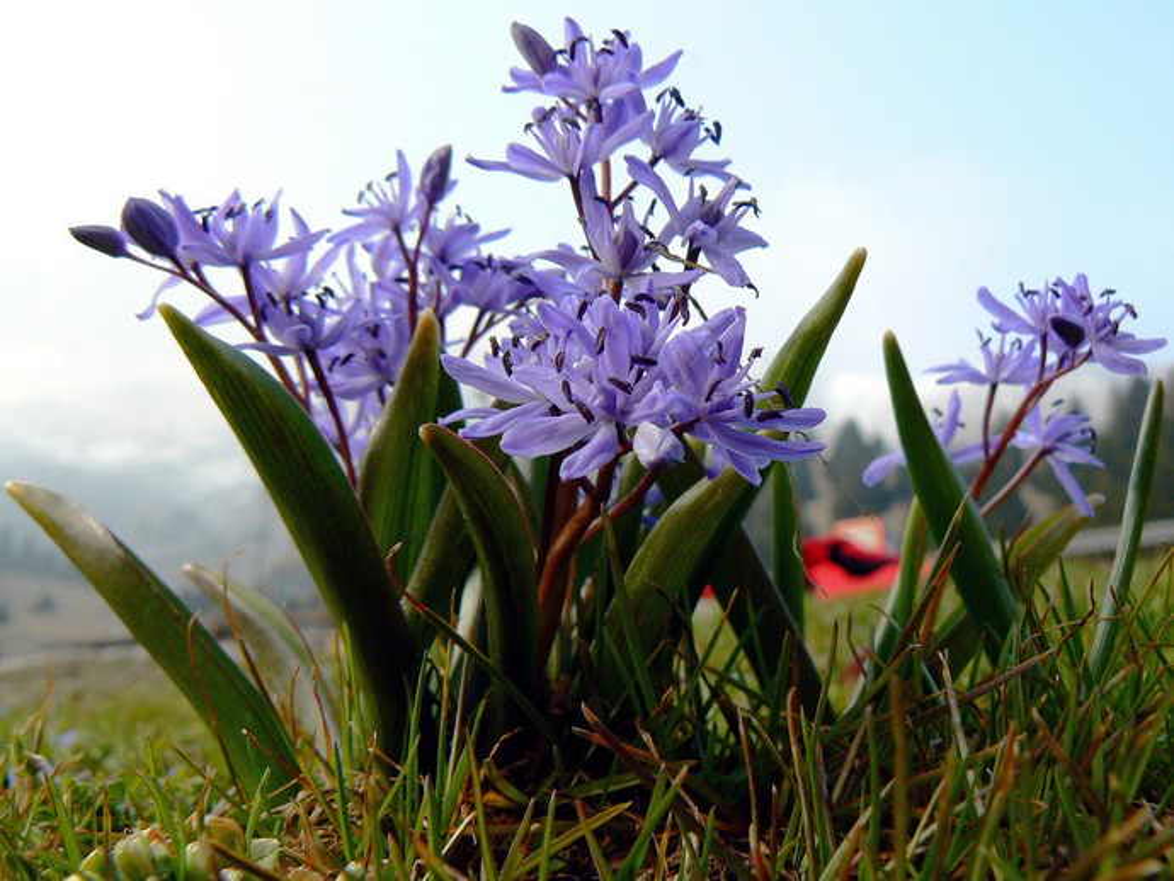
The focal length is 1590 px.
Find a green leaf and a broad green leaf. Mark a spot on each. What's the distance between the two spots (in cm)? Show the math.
Green leaf: pixel (313, 514), depth ≈ 27.7 cm
Broad green leaf: pixel (739, 500), depth ≈ 28.0 cm
Gap across the image ≈ 7.4 cm
Depth gap = 28.0 − 27.7 = 0.3 cm
Distance = √(gap across the image² + depth gap²) = √(7.4² + 0.3²) = 7.4 cm
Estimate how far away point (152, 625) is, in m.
0.30
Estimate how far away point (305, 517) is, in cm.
27.7
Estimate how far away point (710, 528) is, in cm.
27.8
